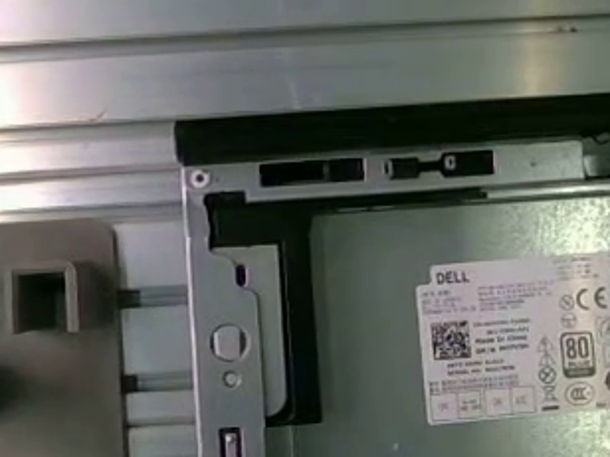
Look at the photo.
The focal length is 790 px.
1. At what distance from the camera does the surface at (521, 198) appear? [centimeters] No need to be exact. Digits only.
21
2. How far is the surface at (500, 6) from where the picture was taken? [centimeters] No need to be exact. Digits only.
39
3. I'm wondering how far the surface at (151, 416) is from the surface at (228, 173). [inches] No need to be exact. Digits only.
8
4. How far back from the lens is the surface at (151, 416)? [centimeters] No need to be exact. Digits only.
36
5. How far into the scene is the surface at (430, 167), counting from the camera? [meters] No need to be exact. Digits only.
0.21
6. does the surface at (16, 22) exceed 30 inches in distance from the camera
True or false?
False
